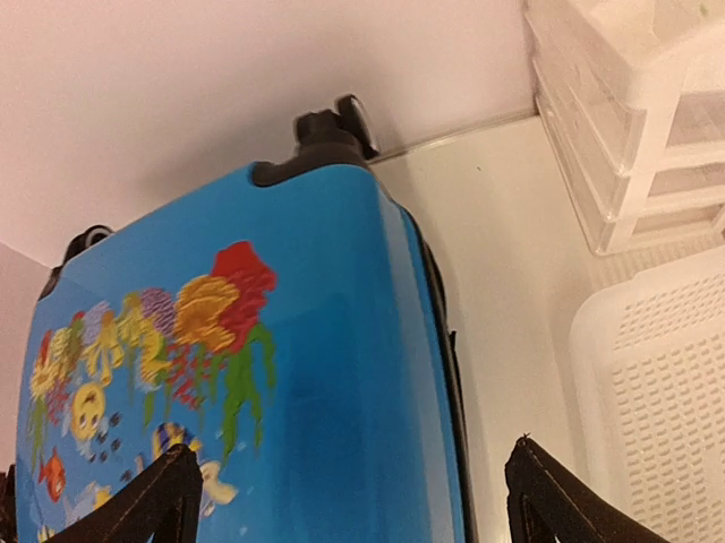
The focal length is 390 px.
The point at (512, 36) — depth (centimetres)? 34.6 centimetres
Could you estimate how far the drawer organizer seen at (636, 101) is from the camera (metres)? 0.164 metres
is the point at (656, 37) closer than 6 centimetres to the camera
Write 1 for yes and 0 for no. 0
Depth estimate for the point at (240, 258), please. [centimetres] 20.2 centimetres
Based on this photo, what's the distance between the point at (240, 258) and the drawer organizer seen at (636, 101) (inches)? 9.4 inches
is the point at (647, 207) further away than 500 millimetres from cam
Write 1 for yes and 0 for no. 0
